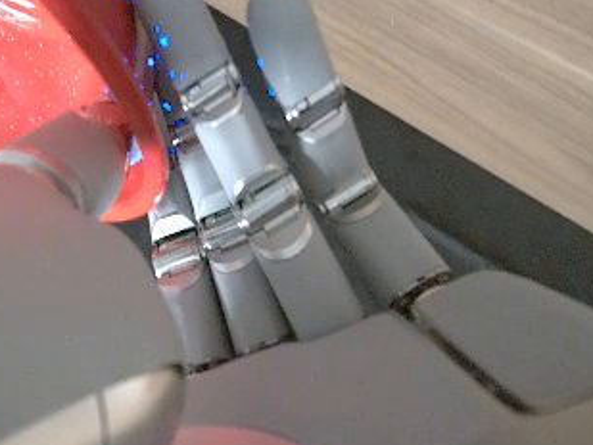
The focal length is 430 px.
The extra depth of the spot at [492, 244] over the spot at [444, 83] is 66 millimeters.
Measured point to point, the spot at [444, 83] and the spot at [492, 244] are 149 millimeters apart.
The camera is separated from the spot at [400, 93] by 413 millimeters.
Measured in 3D, the distance from the spot at [400, 93] to the spot at [459, 140] is 69 millimeters.
Of the two, the spot at [484, 104] and the spot at [365, 96], the farther is the spot at [365, 96].
The spot at [459, 140] has a depth from the camera of 430 millimeters.
Measured from the camera, the spot at [394, 33] is 346 millimeters away.
